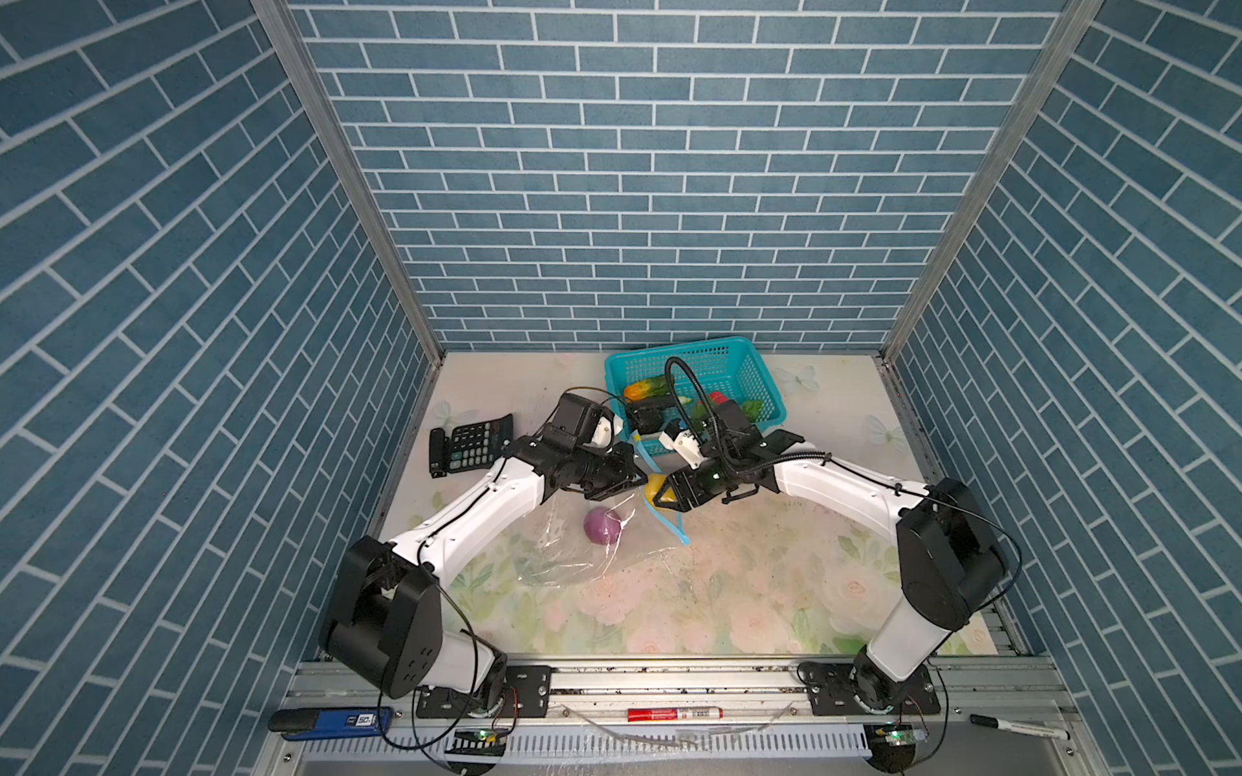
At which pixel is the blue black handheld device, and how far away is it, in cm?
(374, 722), 70.0 cm
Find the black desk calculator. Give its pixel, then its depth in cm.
(464, 438), 104.8 cm
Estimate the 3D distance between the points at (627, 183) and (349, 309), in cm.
58.8
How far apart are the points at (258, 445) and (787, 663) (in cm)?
89.1
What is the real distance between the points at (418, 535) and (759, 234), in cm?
85.4
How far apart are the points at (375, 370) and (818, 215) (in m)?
0.973
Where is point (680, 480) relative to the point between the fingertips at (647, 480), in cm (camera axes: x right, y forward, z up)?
5.3, -5.2, 0.9
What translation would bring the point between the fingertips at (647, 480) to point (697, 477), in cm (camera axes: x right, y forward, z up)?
8.2, -4.7, 1.2
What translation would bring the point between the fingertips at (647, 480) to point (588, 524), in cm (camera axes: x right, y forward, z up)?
-10.6, 5.0, -8.9
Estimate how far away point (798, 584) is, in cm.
86.4
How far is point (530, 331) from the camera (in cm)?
122.1
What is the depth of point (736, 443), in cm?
70.2
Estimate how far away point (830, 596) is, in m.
0.852
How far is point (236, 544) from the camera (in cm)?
65.3
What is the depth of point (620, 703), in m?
0.747
